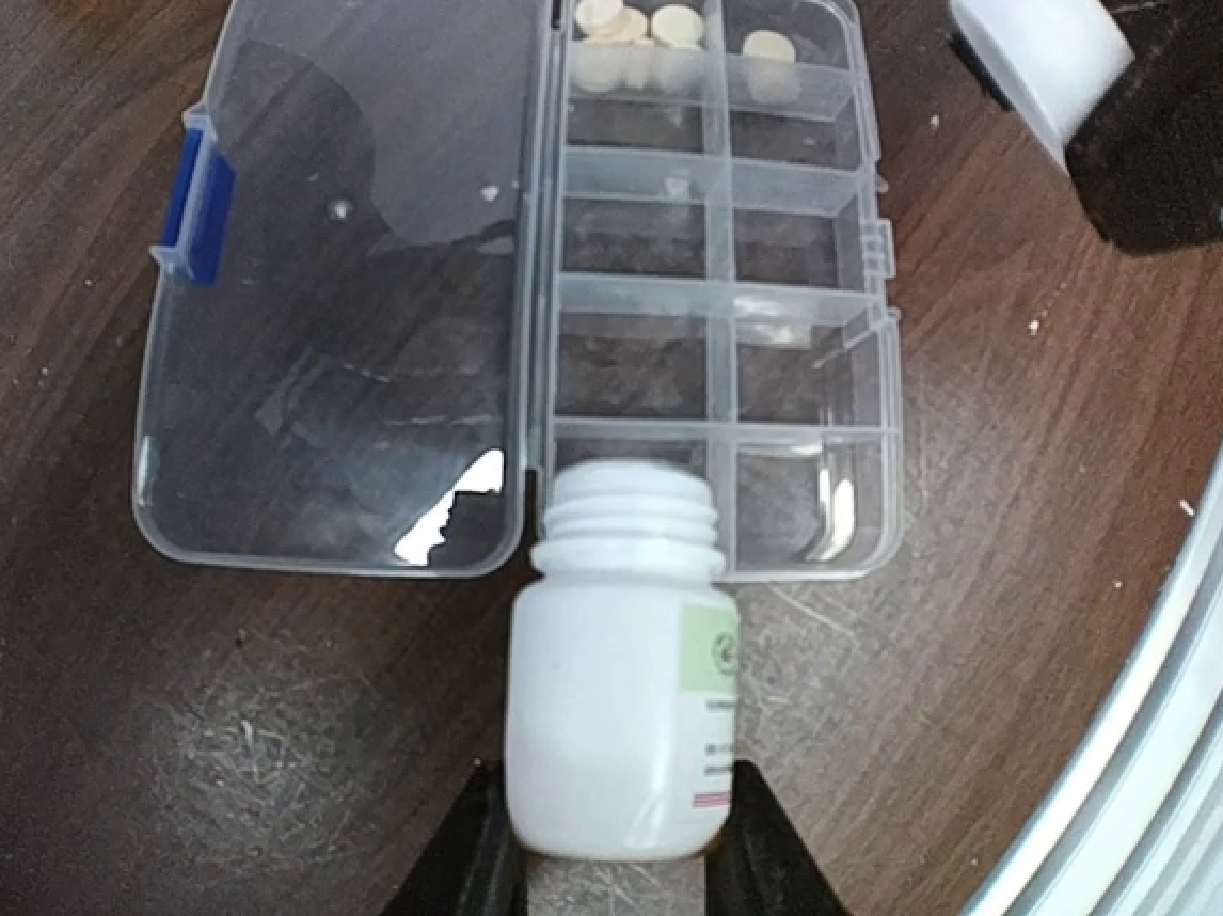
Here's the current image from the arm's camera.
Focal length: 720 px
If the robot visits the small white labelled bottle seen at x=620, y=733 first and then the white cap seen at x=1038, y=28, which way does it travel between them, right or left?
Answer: right
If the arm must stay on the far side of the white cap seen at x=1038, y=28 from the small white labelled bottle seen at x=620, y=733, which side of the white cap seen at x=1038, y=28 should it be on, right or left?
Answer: right
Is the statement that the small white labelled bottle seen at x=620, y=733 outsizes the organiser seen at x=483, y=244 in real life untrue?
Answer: yes
